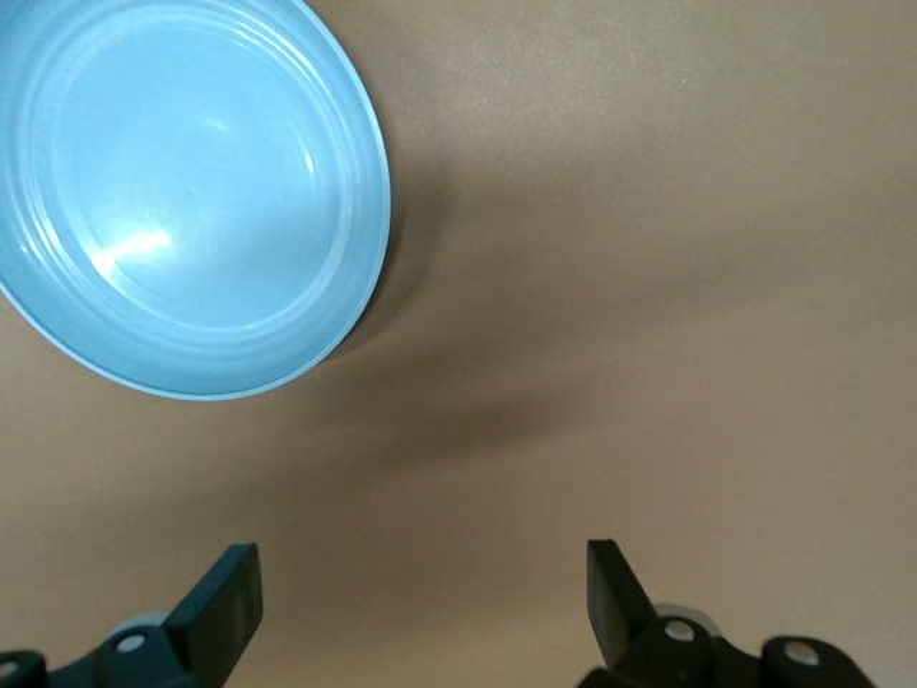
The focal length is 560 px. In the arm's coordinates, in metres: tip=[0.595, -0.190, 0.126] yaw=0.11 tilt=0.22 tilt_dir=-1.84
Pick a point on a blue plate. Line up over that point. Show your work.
Blue plate: at (195, 189)
Spot straight below the gripper: (458, 382)
Error right in the picture ~ -0.122 m
Error up in the picture ~ 0.098 m
Picture right, in the arm's axes = (cos(yaw), sin(yaw)) = (cos(0.11), sin(0.11)) = (0.994, 0.110)
Picture up, in the arm's axes = (-sin(yaw), cos(yaw)) = (-0.110, 0.994)
Move = error right * picture right + error up * picture up = -0.122 * (0.994, 0.110) + 0.098 * (-0.110, 0.994) = (-0.132, 0.084) m
Target = tip + move = (0.595, -0.190) + (-0.132, 0.084) = (0.463, -0.106) m
Distance to move = sqrt((-0.132)**2 + 0.084**2) = 0.156 m
Lined up before the move (within 0.02 m)? 0.156 >= 0.02, so no
